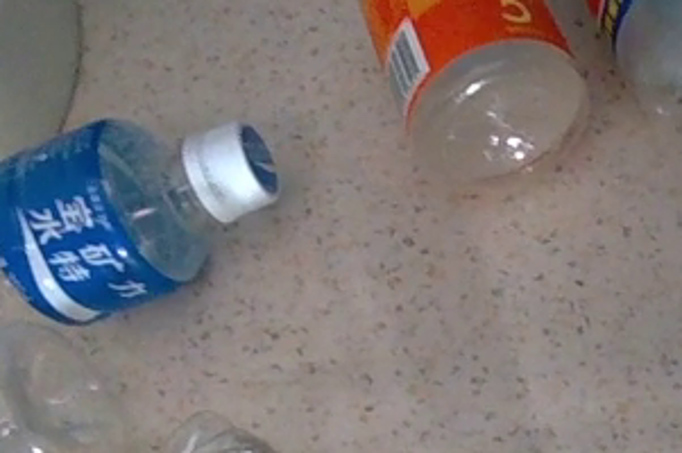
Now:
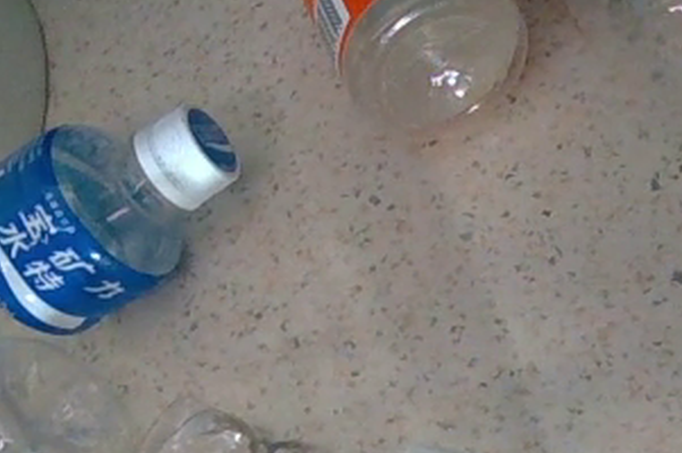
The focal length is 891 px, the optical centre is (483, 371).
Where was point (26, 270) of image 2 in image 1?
[53, 258]
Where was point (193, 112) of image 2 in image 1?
[246, 129]
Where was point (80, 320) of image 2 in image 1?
[94, 314]
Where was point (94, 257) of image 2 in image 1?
[122, 254]
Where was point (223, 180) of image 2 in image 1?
[265, 199]
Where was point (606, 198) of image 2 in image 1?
[639, 278]
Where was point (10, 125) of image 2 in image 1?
[37, 103]
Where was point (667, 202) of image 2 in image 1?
out of view
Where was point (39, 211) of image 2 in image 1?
[78, 202]
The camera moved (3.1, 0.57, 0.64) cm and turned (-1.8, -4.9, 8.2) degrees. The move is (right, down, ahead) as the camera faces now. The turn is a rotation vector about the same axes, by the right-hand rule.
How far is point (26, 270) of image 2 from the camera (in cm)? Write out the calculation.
Same point in image 1: (53, 258)
Lens distortion: small
Corrected for the turn = (53, 258) rotated by (1.8, 4.9, -8.2) degrees = (129, 289)
Parallax in x = 129 - 26 = 103 px
Pixels from centre = 129 - 483 = -354 px
Depth = (focal length * move right - pixels from centre * move ahead) / parallax = (891 * 3.1 - (-354) * 0.64) / 103 = (2762.1 - (-226.56)) / 103 = 2988.66 / 103 = 29.0 cm
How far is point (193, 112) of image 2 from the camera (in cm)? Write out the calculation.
Same point in image 1: (246, 129)
Lens distortion: small
Corrected for the turn = (246, 129) rotated by (1.8, 4.9, -8.2) degrees = (291, 135)
Parallax in x = 291 - 193 = 98 px
Pixels from centre = 291 - 483 = -192 px
Depth = (focal length * move right - pixels from centre * move ahead) / parallax = (891 * 3.1 - (-192) * 0.64) / 98 = (2762.1 - (-122.88)) / 98 = 2884.98 / 98 = 29.4 cm
